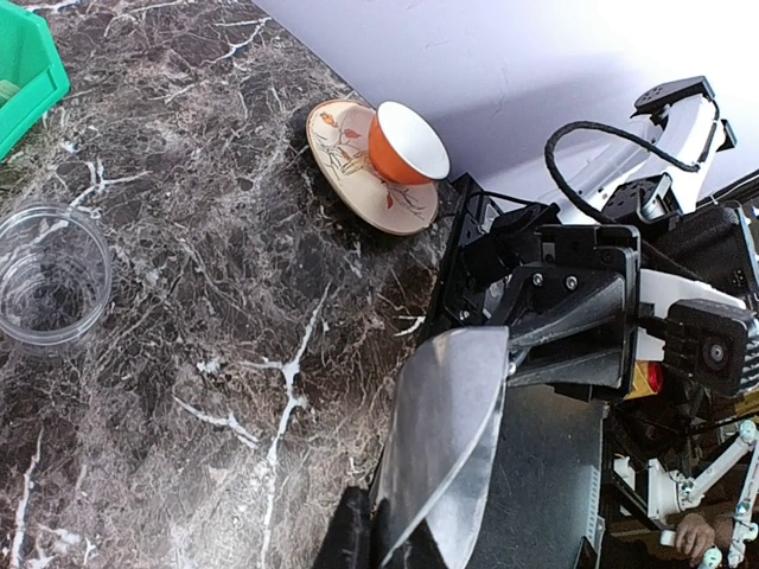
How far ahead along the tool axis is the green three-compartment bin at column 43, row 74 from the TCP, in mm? 198
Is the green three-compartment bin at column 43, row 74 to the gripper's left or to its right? left
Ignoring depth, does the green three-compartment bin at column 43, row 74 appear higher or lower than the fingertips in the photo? higher
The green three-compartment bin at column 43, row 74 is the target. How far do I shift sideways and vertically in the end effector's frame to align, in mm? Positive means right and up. -257, 150
